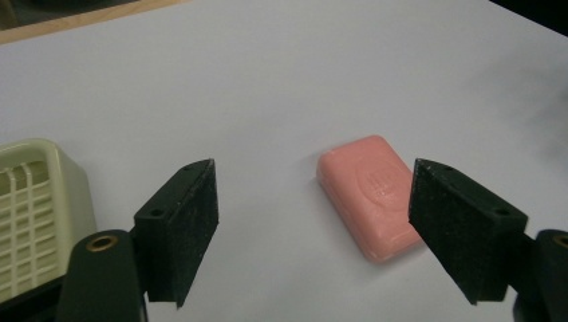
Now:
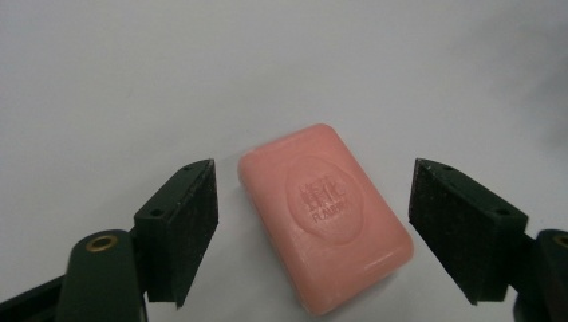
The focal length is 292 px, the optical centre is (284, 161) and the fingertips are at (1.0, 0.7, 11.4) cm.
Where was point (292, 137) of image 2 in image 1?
[357, 142]
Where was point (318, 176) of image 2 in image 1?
[377, 168]
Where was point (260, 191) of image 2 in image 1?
[338, 176]
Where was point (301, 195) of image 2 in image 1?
[367, 179]
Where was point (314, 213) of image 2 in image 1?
[377, 191]
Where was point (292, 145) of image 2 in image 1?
[357, 148]
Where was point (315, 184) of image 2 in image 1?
[376, 173]
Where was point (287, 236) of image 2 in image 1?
[359, 205]
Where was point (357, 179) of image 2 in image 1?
[404, 171]
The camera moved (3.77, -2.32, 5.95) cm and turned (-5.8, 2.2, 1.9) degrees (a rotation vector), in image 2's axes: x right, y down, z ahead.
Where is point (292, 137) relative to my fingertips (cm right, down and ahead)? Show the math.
Same point in image 1: (357, 142)
Lens distortion: small
Corrected for the turn = (357, 142) rotated by (5.8, -2.2, -1.9) degrees = (345, 110)
Shift in x = 345 - 292 = 53 px
Pixels from centre = 345 - 284 = 61 px
Depth = (focal length · move right - pixels from centre · move ahead) / shift = (292 · 3.77 - 61 · 5.95) / 53 = (1100.84 - 362.95) / 53 = 737.89 / 53 = 13.9 cm
Right of the camera = (x - centre x) · depth / focal length = (292 - 284) · 13.9 / 292 = 0.4 cm
Down from the camera = (y - centre y) · depth / focal length = (137 - 161) · 13.9 / 292 = -1.1 cm
From the fingertips = (right, down, depth) - fingertips = (0.4, -1.1, 13.9) - (1.0, 0.7, 11.4) = (-0.6, -1.8, 2.5) cm
Between the fingers? no
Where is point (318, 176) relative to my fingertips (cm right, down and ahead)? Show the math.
Same point in image 1: (377, 168)
Lens distortion: small
Corrected for the turn = (377, 168) rotated by (5.8, -2.2, -1.9) degrees = (365, 136)
Shift in x = 365 - 318 = 47 px
Pixels from centre = 365 - 284 = 81 px
Depth = (focal length · move right - pixels from centre · move ahead) / shift = (292 · 3.77 - 81 · 5.95) / 47 = (1100.84 - 481.95) / 47 = 618.89 / 47 = 13.2 cm
Right of the camera = (x - centre x) · depth / focal length = (318 - 284) · 13.2 / 292 = 1.5 cm
Down from the camera = (y - centre y) · depth / focal length = (176 - 161) · 13.2 / 292 = 0.7 cm
From the fingertips = (right, down, depth) - fingertips = (1.5, 0.7, 13.2) - (1.0, 0.7, 11.4) = (0.5, 0.0, 1.8) cm
Between the fingers? no
